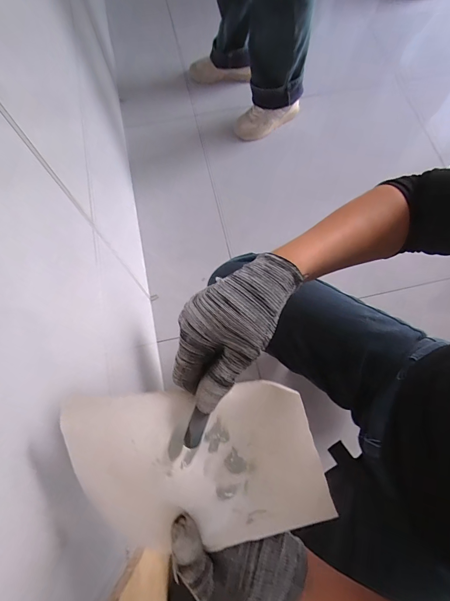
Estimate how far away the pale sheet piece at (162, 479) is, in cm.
25.8
